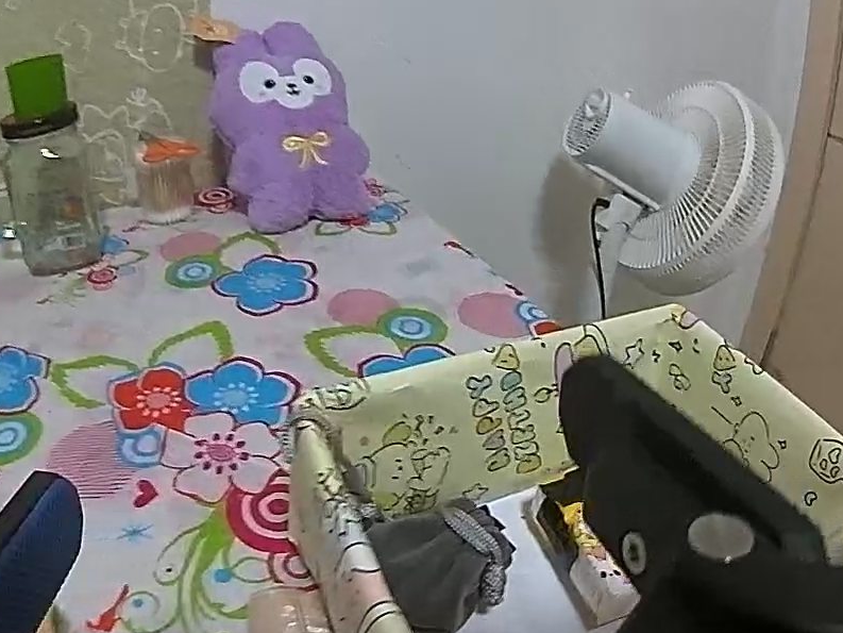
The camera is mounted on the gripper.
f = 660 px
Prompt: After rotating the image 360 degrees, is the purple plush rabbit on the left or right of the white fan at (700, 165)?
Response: Left.

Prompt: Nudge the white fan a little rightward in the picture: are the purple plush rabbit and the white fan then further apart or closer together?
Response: Further apart.

